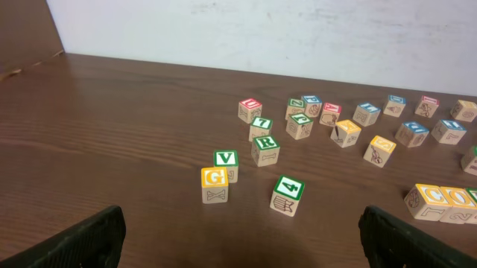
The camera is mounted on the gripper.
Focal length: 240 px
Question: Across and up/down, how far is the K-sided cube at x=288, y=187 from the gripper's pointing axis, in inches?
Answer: 2.2in to the right / 4.0in down

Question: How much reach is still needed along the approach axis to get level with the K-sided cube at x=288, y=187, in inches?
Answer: 5.9in

